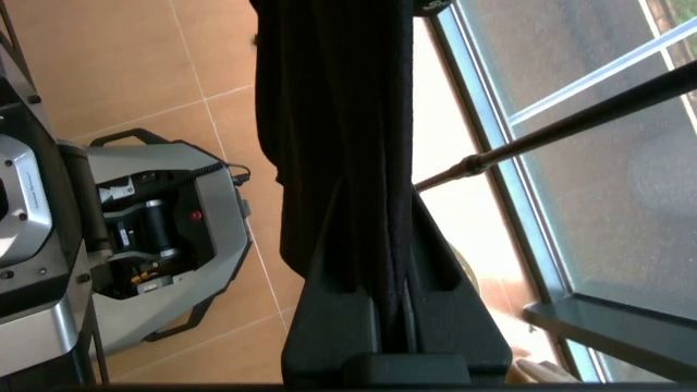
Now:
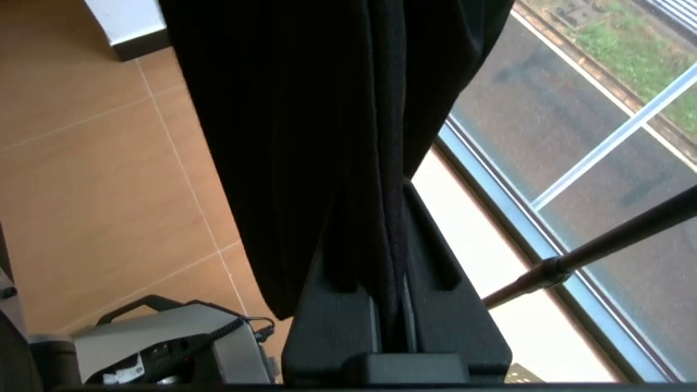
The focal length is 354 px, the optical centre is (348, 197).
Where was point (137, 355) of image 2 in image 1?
[128, 177]
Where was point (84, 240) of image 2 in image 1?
[69, 62]
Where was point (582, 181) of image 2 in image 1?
[557, 101]
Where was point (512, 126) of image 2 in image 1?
[514, 31]
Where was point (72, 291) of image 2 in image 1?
[61, 111]
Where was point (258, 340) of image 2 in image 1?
[235, 183]
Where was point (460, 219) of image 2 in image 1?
[437, 114]
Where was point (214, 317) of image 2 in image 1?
[197, 157]
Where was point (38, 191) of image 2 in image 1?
out of view
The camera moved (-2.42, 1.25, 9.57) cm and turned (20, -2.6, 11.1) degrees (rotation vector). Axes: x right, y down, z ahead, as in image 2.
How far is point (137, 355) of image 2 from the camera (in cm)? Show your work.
Same point in image 1: (128, 177)
Lens distortion: small
Without the rotation = (128, 177) rotated by (-20, 2.6, -11.1) degrees = (149, 346)
Disparity in x = 149 - 137 = 12 px
Pixels from centre = 149 - 348 = -199 px
Depth = (focal length × move right - pixels from centre × move ahead) / disparity = (354 × (-2.42) - (-199) × 9.57) / 12 = (-856.68 - (-1904.43)) / 12 = 1047.75 / 12 = 87.3 cm
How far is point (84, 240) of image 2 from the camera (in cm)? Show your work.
Same point in image 1: (69, 62)
Lens distortion: small
Without the rotation = (69, 62) rotated by (-20, 2.6, -11.1) degrees = (97, 243)
Disparity in x = 97 - 84 = 13 px
Pixels from centre = 97 - 348 = -251 px
Depth = (focal length × move right - pixels from centre × move ahead) / disparity = (354 × (-2.42) - (-251) × 9.57) / 13 = (-856.68 - (-2402.07)) / 13 = 1545.39 / 13 = 118.9 cm
